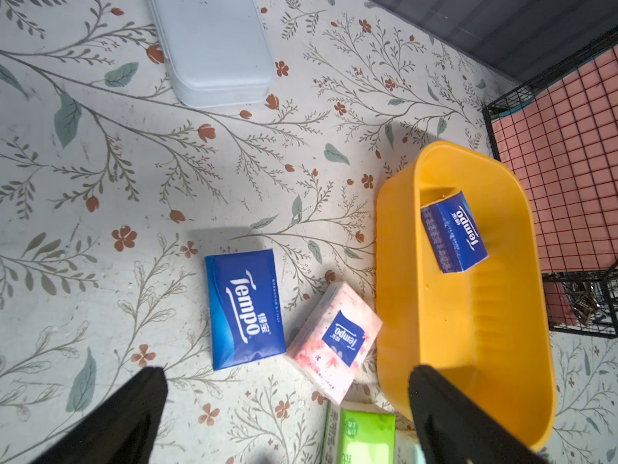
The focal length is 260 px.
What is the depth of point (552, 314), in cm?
33.8
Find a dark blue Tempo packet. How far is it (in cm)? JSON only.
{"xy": [241, 274], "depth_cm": 18.8}
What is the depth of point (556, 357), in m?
0.344
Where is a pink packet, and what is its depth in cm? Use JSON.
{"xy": [331, 345], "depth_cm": 20.3}
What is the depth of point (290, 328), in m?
0.224
